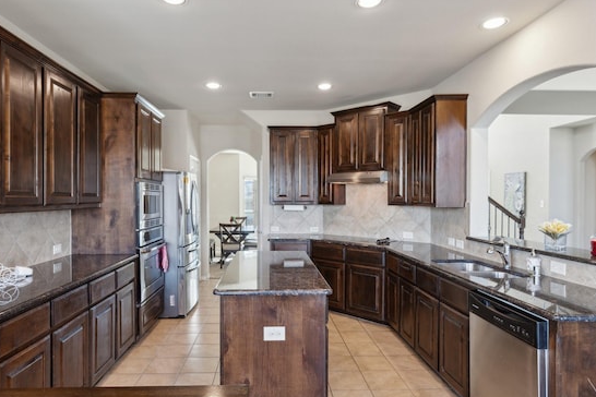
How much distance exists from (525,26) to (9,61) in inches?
142

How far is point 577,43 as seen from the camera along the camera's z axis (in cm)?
236

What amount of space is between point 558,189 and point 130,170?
7.07m

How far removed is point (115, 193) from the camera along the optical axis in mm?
3463

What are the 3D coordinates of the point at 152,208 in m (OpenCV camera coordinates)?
(-1.61, 0.11, 3.86)

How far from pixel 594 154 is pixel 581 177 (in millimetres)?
503

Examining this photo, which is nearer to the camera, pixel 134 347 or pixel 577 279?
pixel 577 279

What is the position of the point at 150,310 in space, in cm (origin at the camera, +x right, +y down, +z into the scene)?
(-162, 122, 381)

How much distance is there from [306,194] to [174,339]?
252cm

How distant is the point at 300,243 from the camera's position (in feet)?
15.7

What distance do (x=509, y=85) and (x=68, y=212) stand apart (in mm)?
4145

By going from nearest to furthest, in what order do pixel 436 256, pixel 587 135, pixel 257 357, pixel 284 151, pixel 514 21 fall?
pixel 257 357, pixel 514 21, pixel 436 256, pixel 284 151, pixel 587 135

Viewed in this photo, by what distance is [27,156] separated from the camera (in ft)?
7.66

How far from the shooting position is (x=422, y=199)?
3861mm

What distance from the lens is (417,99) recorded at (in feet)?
14.9

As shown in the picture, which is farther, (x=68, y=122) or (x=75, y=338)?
(x=68, y=122)

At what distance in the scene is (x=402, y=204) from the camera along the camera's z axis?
4246 mm

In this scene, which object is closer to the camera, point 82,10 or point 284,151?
point 82,10

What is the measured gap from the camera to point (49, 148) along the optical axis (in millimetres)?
2596

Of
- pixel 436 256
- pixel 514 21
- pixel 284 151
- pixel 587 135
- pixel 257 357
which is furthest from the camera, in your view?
pixel 587 135

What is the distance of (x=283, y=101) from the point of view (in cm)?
487

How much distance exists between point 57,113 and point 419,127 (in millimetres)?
3399

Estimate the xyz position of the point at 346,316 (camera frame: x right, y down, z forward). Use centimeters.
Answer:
(60, 148, 445)
